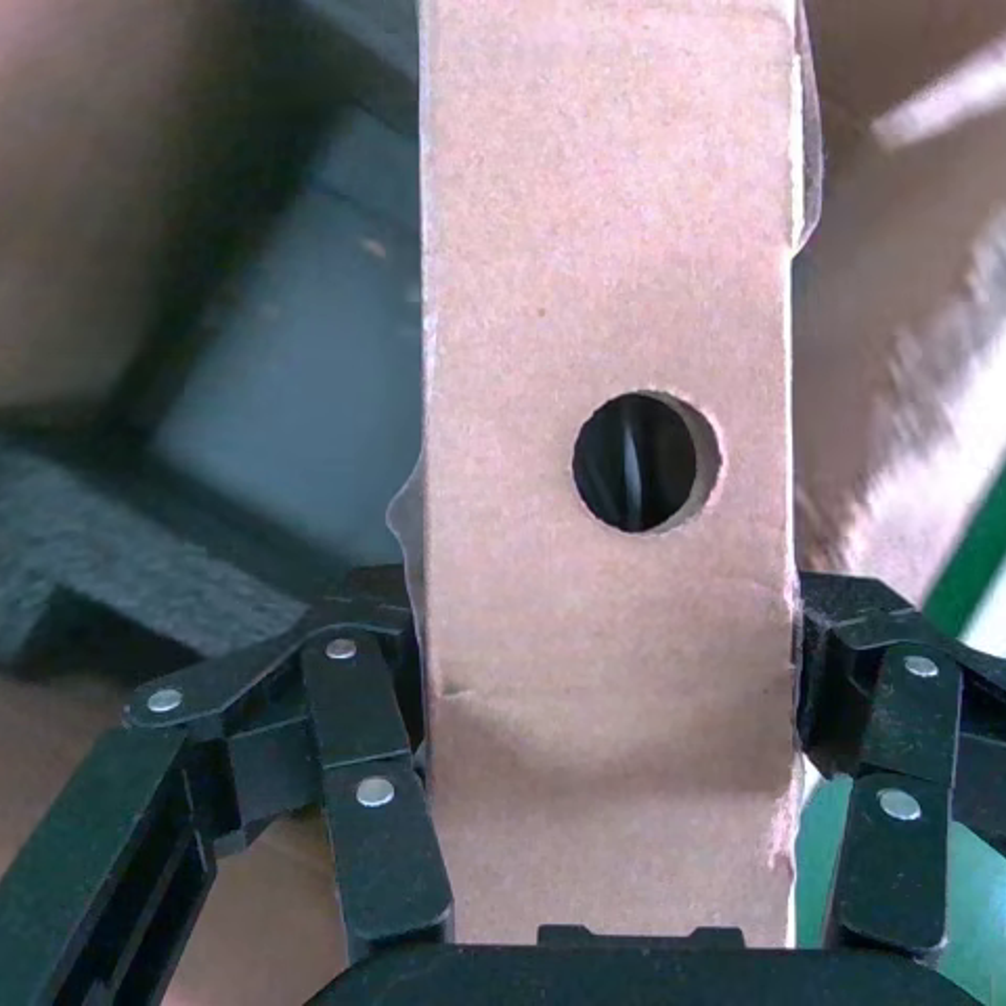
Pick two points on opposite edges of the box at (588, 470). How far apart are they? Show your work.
True size: about 4.9 cm
Endpoints: (422, 467), (791, 474)
Size in pixels = sqrt((791 - 422)^2 + (474 - 467)^2) = 369 px
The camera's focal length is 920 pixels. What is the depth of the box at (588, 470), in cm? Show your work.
Depth = focal length * true size / size in pixels = 920 * 4.9 / 369 = 12.2 cm
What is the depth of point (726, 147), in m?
0.119
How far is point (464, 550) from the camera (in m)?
0.119
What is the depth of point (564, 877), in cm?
12.3
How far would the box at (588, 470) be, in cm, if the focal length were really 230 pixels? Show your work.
Depth = focal length * true size / size in pixels = 230 * 4.9 / 369 = 3.1 cm
